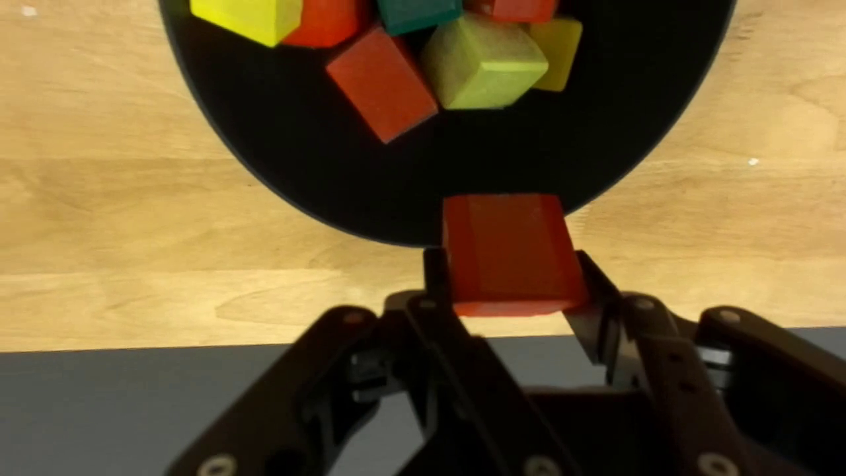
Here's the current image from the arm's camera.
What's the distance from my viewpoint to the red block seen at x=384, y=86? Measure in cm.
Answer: It's 18.0 centimeters away.
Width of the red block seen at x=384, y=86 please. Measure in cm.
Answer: Looks like 3.7 centimeters.
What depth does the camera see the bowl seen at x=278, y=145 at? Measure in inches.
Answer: Its depth is about 6.9 inches.
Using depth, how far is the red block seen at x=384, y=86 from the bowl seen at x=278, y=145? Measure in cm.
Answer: About 4.4 centimeters apart.
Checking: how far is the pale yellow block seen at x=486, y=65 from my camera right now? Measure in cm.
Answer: That's 16.7 centimeters.
